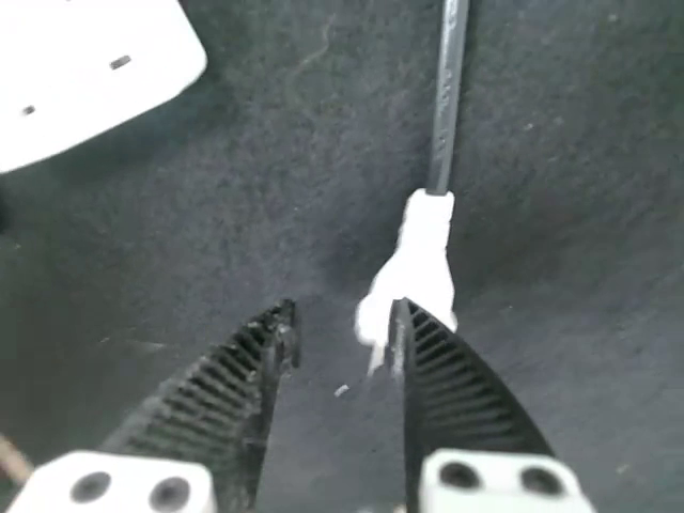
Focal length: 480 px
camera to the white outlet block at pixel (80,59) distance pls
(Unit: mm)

Approx. 88 mm.

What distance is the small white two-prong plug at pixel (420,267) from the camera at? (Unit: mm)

Approx. 126 mm.

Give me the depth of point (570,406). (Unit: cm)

Approx. 15.6 cm.

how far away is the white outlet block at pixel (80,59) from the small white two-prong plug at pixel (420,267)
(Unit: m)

Approx. 0.087 m.

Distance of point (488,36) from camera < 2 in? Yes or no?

No.

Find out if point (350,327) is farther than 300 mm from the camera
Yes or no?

No.

